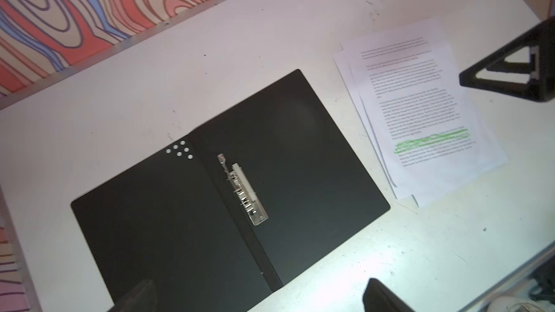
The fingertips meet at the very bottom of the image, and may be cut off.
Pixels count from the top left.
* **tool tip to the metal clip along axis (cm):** 26.9
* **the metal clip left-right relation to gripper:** left
